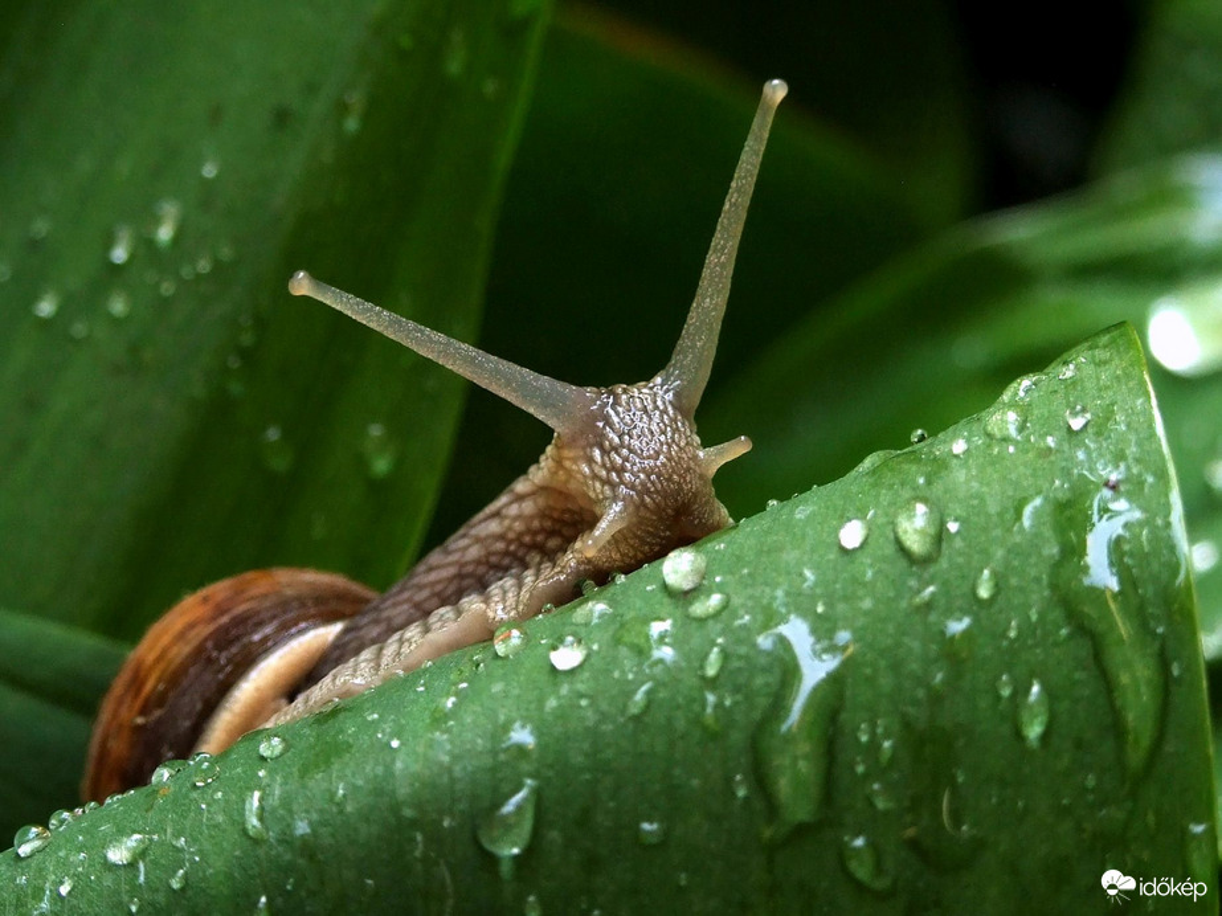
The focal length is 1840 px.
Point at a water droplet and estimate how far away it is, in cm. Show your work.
Pixel: (1115, 612)
Edge pixels: (1086, 485), (1144, 765)
Apparent size = sqrt((1144 - 1086)^2 + (765 - 485)^2) = 286 px
Real size ≈ 1.2 cm
Distance = focal length * real size / apparent size = 1840 * 1.2 / 286 = 7.7 cm
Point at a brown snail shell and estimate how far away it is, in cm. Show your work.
Pixel: (208, 665)
Edge pixels: (81, 786), (335, 575)
Apparent size = sqrt((335 - 81)^2 + (786 - 575)^2) = 330 px
Real size ≈ 1.9 cm
Distance = focal length * real size / apparent size = 1840 * 1.9 / 330 = 10.6 cm
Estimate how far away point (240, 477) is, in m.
0.12
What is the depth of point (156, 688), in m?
0.11
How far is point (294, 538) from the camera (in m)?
0.12
